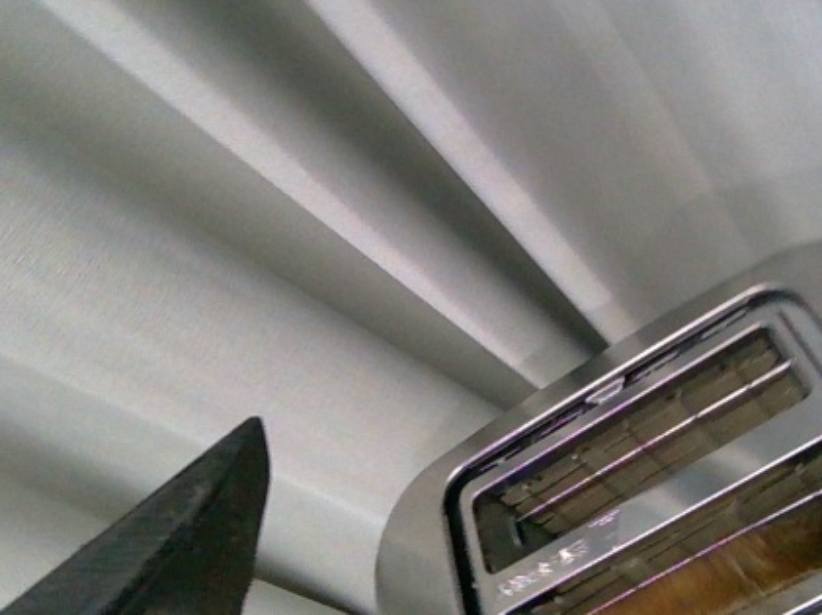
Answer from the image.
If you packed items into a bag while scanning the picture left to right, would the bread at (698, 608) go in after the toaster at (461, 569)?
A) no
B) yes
B
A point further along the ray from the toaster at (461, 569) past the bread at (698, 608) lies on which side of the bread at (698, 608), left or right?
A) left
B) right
B
